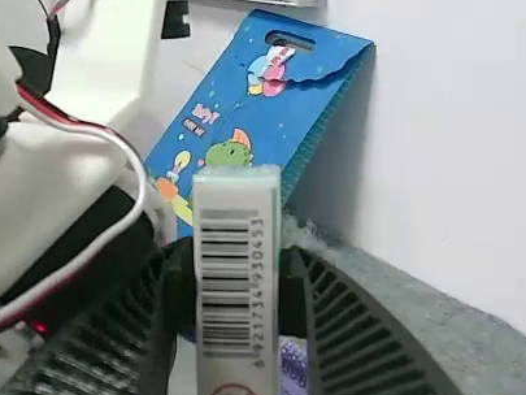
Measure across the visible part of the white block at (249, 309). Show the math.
Actual size: about 1.7 cm
Edge pixels: (196, 311), (278, 309)
Size in pixels = sqrt((278 - 196)^2 + (311 - 309)^2) = 82 px
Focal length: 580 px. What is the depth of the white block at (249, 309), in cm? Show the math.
Distance from the camera = focal length * actual size / size in pixels = 580 * 1.7 / 82 = 12.0 cm
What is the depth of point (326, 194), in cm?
64.1
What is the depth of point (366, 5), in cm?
55.6
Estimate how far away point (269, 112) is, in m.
0.590
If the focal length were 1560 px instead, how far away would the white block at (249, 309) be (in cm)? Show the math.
Distance from the camera = focal length * actual size / size in pixels = 1560 * 1.7 / 82 = 32.3 cm
